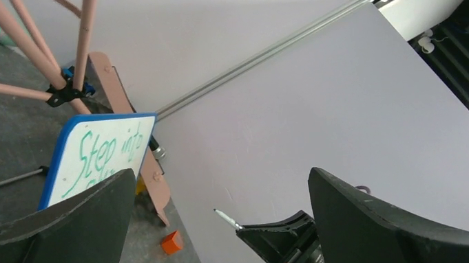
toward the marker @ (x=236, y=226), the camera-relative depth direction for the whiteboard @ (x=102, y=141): farther
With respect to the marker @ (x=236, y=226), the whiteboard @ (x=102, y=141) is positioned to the left in the frame.
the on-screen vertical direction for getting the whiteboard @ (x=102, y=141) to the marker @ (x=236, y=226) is down
